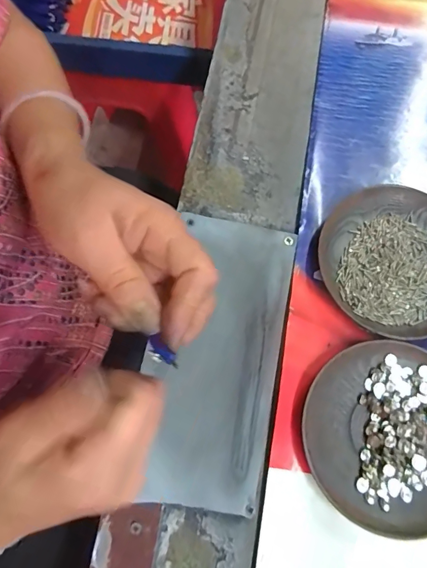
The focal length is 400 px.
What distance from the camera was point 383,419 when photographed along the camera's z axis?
0.262 m

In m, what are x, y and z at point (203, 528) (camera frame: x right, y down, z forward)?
(-0.005, 0.155, 0.263)

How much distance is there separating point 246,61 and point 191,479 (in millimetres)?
350

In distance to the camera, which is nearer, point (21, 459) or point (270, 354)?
point (21, 459)

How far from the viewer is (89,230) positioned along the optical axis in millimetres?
201

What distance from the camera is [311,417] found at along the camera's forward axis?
26.4cm

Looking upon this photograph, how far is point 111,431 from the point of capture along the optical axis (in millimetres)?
180

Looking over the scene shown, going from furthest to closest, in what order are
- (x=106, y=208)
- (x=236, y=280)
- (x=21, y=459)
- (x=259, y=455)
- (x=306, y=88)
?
(x=306, y=88) > (x=236, y=280) > (x=259, y=455) > (x=106, y=208) > (x=21, y=459)

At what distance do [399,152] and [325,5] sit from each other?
174 mm

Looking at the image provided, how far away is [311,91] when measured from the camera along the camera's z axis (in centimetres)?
34.5

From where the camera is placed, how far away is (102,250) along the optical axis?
202 millimetres

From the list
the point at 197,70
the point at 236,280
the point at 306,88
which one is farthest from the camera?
the point at 197,70

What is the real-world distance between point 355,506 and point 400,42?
39.6 centimetres

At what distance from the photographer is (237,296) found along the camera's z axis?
0.961ft

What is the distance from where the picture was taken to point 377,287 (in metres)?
0.286

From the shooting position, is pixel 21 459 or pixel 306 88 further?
pixel 306 88

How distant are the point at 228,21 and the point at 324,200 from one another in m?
0.214

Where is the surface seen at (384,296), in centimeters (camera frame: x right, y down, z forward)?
(12.6, 0.9, 28.3)

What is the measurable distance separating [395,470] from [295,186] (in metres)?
0.218

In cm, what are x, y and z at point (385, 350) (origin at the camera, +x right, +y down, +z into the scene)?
(12.1, 4.5, 27.1)

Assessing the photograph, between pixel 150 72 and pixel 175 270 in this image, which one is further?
pixel 150 72

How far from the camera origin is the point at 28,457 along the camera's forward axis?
7.00 inches

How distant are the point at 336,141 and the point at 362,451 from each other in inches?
9.66
